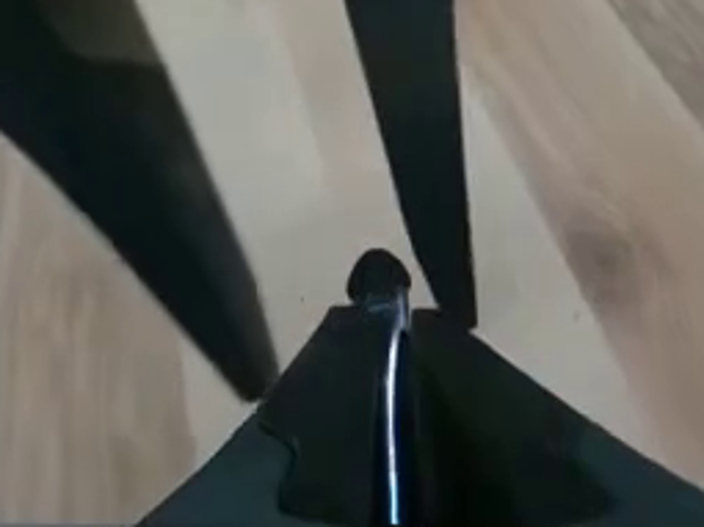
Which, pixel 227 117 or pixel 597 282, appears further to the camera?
pixel 227 117

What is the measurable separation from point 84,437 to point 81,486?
0.037 feet

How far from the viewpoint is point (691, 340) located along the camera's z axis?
178 mm

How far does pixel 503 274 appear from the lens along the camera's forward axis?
7.68 inches

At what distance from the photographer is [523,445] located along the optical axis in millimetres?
72

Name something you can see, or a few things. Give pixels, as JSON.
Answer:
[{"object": "slim brush", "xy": [387, 429]}]

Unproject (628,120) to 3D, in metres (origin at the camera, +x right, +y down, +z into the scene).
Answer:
(0.065, -0.034, 0.215)

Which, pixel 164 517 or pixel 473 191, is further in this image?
pixel 473 191

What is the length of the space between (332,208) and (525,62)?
0.217 ft

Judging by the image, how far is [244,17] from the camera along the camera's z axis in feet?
0.876

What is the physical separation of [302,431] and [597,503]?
0.92 inches

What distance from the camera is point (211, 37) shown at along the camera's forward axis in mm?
265

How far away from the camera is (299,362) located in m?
0.089

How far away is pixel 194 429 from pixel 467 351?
0.105 meters

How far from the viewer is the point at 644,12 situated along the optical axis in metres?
0.236

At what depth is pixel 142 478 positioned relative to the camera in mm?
181

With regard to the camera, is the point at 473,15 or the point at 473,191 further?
the point at 473,15

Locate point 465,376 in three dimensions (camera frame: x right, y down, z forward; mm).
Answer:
(11, 11, 87)
